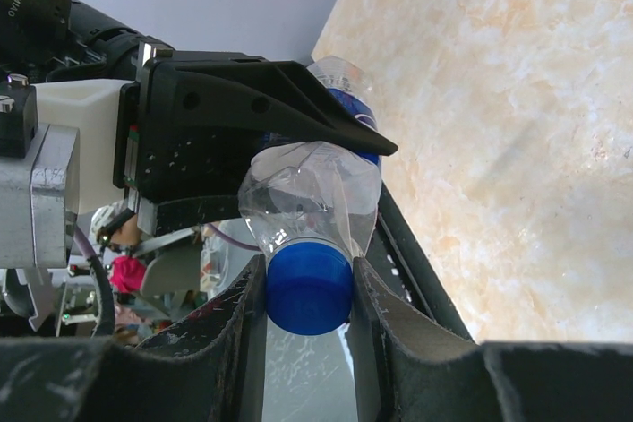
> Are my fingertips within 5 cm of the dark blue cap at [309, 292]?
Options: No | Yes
Yes
